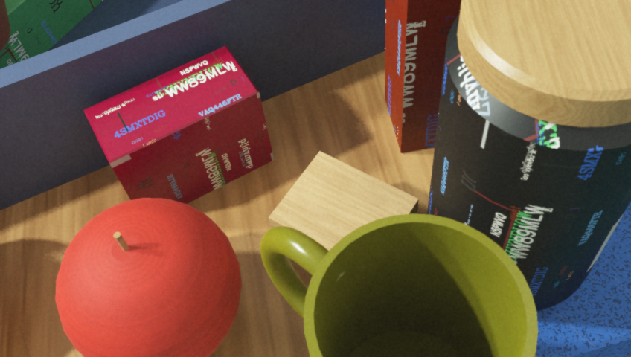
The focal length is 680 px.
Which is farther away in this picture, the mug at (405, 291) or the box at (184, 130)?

The box.

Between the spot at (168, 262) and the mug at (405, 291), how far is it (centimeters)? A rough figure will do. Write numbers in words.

Nine centimetres.

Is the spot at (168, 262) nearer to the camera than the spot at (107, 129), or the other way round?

The spot at (168, 262).

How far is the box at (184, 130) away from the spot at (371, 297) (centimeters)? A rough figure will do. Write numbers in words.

Eleven centimetres.

